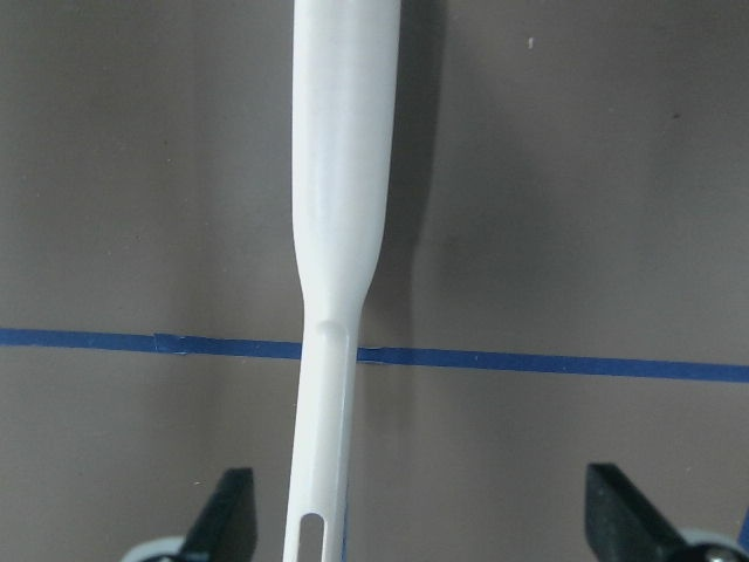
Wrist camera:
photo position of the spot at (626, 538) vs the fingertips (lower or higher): lower
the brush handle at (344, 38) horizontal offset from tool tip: 0.024 m left
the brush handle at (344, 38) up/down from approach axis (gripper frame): 0.142 m up
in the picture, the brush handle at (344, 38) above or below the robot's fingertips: above
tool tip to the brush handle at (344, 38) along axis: 0.045 m
